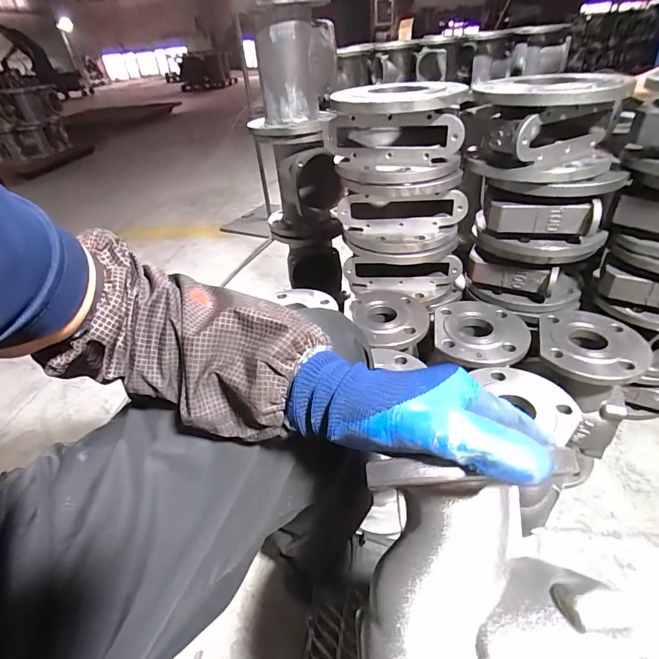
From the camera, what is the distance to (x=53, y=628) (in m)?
0.258

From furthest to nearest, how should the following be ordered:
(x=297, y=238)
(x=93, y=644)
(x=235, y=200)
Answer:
(x=235, y=200) > (x=297, y=238) > (x=93, y=644)

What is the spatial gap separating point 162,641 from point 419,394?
10.88 inches

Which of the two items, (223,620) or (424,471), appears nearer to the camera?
(424,471)

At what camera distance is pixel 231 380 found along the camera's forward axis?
0.267m

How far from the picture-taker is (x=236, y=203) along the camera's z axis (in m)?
2.054

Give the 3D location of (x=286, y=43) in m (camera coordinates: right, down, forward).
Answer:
(-0.084, -0.561, 0.770)

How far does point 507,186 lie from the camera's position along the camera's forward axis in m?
0.592

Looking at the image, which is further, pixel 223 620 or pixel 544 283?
pixel 544 283

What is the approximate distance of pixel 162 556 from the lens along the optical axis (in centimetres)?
28.9

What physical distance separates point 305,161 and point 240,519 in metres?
0.861

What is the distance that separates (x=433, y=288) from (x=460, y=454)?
60.7cm

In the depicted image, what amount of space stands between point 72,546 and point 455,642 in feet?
0.852

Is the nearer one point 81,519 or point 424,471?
point 424,471

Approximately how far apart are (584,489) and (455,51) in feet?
6.019

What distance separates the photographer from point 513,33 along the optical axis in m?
1.479

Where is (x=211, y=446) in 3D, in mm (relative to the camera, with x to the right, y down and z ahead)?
(-93, 92, 310)

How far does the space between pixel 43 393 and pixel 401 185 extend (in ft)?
3.306

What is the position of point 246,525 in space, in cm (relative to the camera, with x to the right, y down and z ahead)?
(-6.7, 15.8, 31.7)

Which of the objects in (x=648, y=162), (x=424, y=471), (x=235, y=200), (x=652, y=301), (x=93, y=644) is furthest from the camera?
(x=235, y=200)

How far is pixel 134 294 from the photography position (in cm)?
28.4

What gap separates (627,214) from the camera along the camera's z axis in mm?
603

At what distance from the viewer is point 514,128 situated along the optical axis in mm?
552
